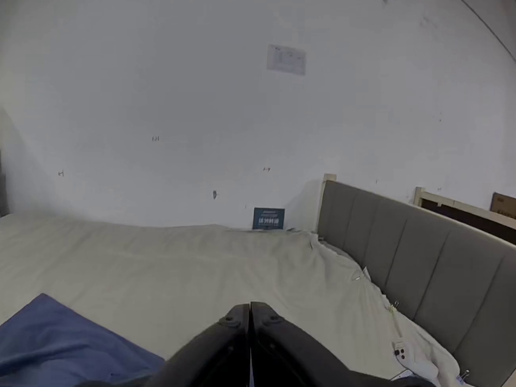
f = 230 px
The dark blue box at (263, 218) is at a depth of 1.283 m.
